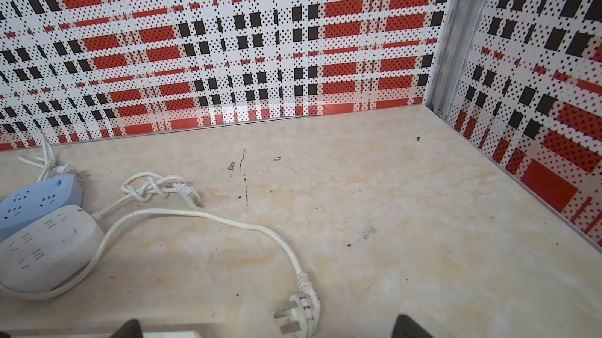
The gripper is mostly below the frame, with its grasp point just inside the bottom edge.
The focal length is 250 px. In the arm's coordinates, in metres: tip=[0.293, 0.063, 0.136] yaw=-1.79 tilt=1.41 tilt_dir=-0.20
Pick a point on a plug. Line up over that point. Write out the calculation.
Plug: at (302, 313)
Spot straight below the gripper: below the image
Gap right in the image: about 0.021 m
Gap up in the image: about 0.061 m
Image right, in the arm's axes = (cos(yaw), sin(yaw)) = (cos(-1.79), sin(-1.79)) = (-0.217, -0.976)
Image up, in the arm's axes = (-sin(yaw), cos(yaw)) = (0.976, -0.217)
Move = gap right * image right + gap up * image up = 0.021 * (-0.217, -0.976) + 0.061 * (0.976, -0.217) = (0.055, -0.034) m
New position = tip + move = (0.293, 0.063) + (0.055, -0.034) = (0.348, 0.029) m
Distance to move = sqrt(0.055^2 + (-0.034)^2) = 0.065 m
Lined up already (within 0.02 m)? 0.065 >= 0.02, so no
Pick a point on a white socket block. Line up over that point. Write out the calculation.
White socket block: at (48, 249)
Spot straight below the gripper: below the image
Gap right in the image: about -0.253 m
Gap up in the image: about 0.147 m
Image right, in the arm's axes = (cos(yaw), sin(yaw)) = (cos(-1.79), sin(-1.79)) = (-0.217, -0.976)
Image up, in the arm's axes = (-sin(yaw), cos(yaw)) = (0.976, -0.217)
Move = gap right * image right + gap up * image up = -0.253 * (-0.217, -0.976) + 0.147 * (0.976, -0.217) = (0.198, 0.215) m
New position = tip + move = (0.293, 0.063) + (0.198, 0.215) = (0.491, 0.278) m
Distance to move = sqrt(0.198^2 + 0.215^2) = 0.292 m
Lined up already (within 0.02 m)? 0.292 >= 0.02, so no
